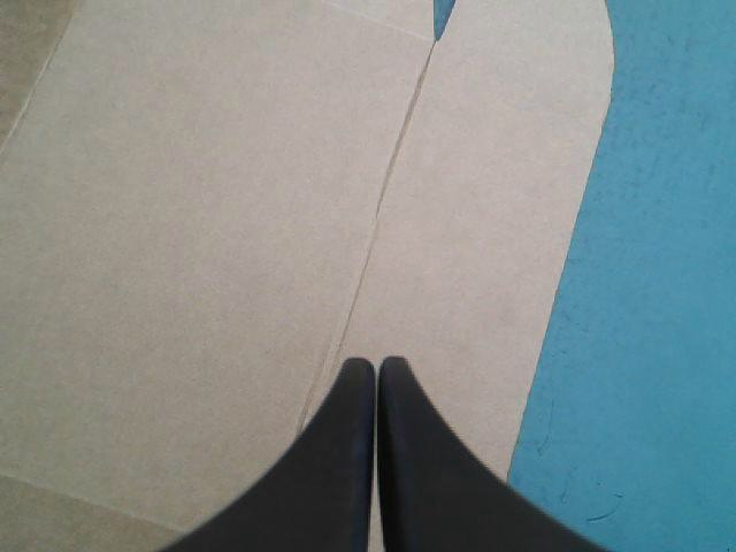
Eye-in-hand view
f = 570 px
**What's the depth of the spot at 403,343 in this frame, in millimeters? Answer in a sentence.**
Along the camera's viewing axis, the spot at 403,343 is 283 mm out.

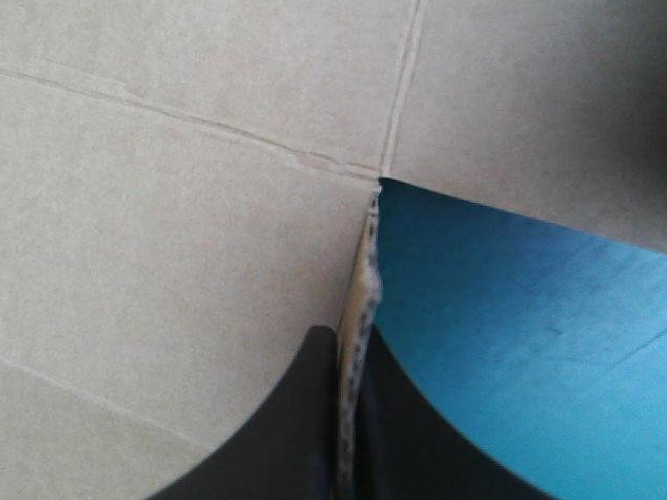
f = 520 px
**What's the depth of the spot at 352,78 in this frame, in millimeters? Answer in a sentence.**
Along the camera's viewing axis, the spot at 352,78 is 162 mm out.

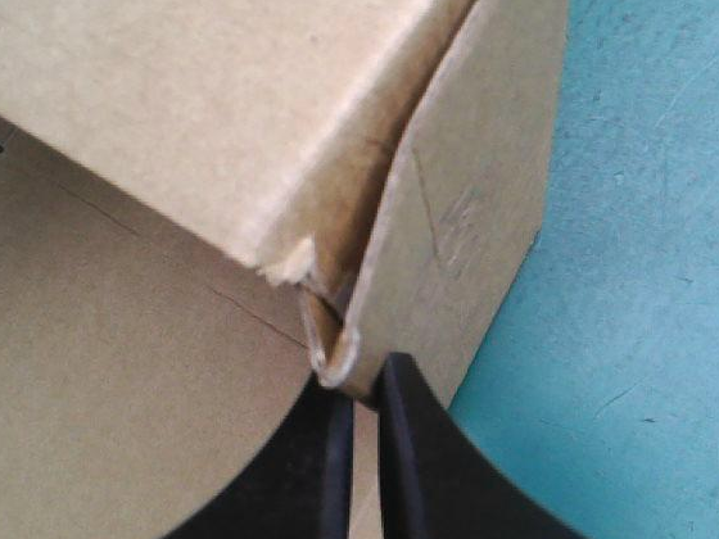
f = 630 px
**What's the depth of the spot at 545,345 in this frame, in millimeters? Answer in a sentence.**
Along the camera's viewing axis, the spot at 545,345 is 257 mm out.

